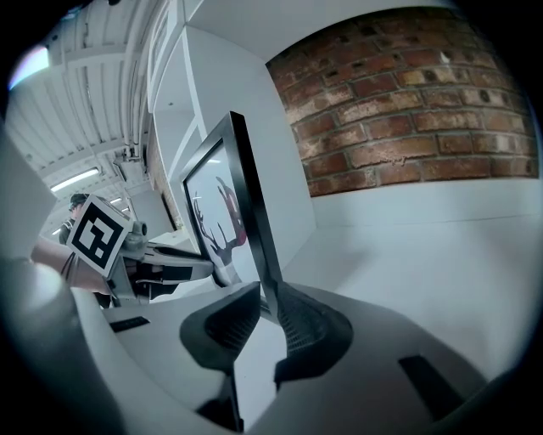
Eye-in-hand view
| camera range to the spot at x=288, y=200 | 23.1 cm |
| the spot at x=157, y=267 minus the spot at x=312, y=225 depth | -18.8 cm |
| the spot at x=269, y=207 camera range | 18.9 cm |
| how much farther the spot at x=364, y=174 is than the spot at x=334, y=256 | 8.2 cm |
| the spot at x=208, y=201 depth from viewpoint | 13.5 cm |
